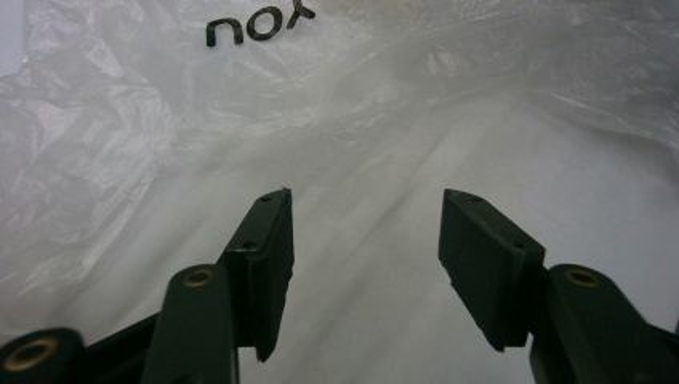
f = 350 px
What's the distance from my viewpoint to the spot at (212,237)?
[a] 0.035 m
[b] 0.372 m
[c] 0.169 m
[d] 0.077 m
[c]
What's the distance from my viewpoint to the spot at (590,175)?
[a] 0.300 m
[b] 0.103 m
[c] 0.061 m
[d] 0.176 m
[d]
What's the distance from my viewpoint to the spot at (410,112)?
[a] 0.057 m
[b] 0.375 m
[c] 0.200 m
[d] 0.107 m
[c]
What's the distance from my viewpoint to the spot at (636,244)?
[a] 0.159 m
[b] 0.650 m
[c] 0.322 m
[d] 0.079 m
[a]
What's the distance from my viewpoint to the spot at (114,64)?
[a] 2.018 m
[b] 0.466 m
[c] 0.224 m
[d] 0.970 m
[c]
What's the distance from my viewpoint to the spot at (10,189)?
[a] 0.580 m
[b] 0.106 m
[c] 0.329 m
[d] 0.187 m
[d]
